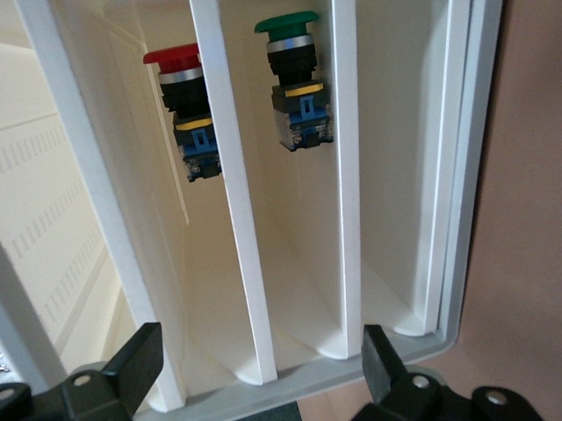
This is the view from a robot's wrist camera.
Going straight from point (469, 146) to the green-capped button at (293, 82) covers 5 inches.
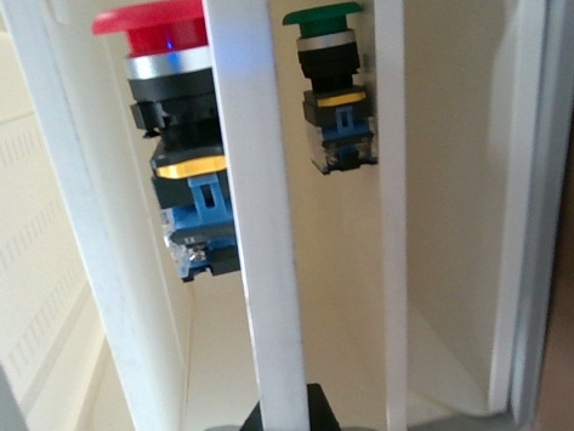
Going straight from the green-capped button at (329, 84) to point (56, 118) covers 5 inches.
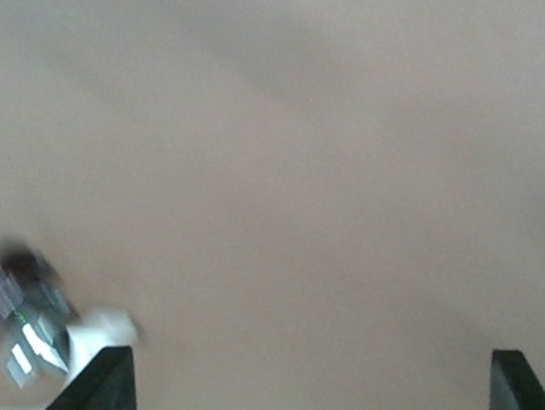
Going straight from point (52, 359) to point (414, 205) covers 9 inches.
